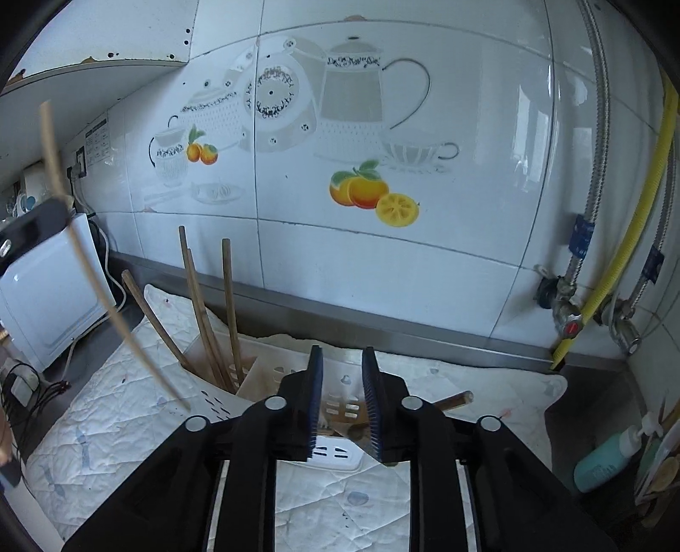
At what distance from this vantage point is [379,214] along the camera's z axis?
0.278m

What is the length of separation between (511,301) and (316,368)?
0.286 meters

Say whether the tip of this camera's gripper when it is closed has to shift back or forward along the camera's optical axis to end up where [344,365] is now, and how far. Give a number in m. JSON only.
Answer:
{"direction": "forward", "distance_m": 0.112}

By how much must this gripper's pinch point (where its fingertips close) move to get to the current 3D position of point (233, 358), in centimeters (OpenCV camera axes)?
(-11.3, 3.7, 12.5)

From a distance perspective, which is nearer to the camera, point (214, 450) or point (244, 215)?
point (214, 450)

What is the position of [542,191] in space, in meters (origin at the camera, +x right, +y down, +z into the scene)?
(0.216, -0.104, 0.202)

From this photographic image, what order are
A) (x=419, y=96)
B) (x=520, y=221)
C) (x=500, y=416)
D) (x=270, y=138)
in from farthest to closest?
(x=500, y=416)
(x=270, y=138)
(x=520, y=221)
(x=419, y=96)

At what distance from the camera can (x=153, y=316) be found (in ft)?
0.603

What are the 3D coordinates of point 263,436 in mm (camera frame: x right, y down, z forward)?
(-21, 41, 63)

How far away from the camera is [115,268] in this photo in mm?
492

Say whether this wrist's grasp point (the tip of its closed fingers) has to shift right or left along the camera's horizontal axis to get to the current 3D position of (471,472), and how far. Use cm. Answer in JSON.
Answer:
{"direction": "right", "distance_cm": 3.8}

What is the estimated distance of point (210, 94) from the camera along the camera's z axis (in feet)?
0.801

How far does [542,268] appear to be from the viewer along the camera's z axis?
0.240m

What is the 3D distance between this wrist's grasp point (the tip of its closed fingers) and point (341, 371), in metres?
0.122

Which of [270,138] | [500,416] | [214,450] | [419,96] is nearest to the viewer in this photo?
[214,450]

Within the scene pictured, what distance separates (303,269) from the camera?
1.141 ft

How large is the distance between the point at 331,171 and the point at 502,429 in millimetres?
277

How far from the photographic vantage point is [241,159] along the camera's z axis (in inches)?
11.28

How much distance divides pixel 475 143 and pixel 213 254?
392 millimetres

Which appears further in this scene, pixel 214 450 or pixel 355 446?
pixel 355 446

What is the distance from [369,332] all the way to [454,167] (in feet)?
0.740

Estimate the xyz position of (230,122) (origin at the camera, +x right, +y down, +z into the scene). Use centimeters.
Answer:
(-13.9, -21.3, 26.2)

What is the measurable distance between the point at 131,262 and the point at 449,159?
644mm

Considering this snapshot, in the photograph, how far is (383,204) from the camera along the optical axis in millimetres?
271

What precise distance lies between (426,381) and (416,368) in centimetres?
2.5

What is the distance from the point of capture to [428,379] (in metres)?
0.327

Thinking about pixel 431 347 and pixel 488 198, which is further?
pixel 431 347
